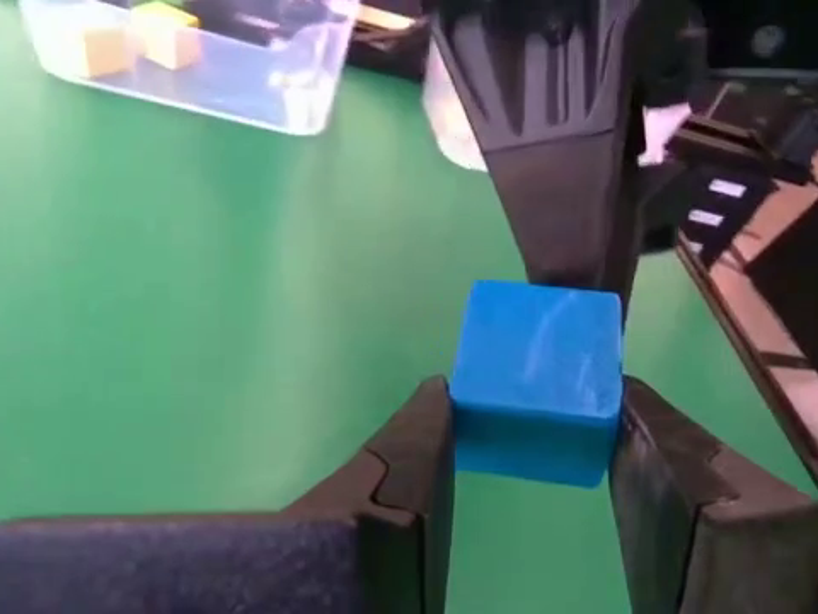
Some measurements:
width (the blue block)	3 centimetres.
farther from lens, the yellow cube at pixel <169, 36> or the blue block	The yellow cube.
